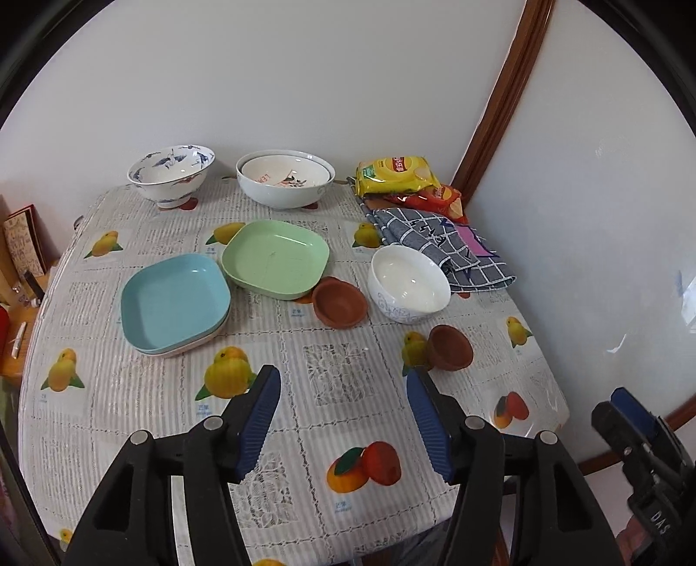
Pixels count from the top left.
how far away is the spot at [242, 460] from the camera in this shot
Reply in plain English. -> Around 0.065 metres.
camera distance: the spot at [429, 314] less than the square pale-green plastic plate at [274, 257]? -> Yes
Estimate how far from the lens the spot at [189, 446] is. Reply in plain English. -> I'd estimate 0.061 metres.
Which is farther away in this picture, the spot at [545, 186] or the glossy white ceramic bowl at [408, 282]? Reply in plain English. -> I think the spot at [545, 186].
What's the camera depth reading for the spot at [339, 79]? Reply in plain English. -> Roughly 0.427 metres.
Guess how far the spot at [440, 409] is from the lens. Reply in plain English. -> About 0.084 metres from the camera.
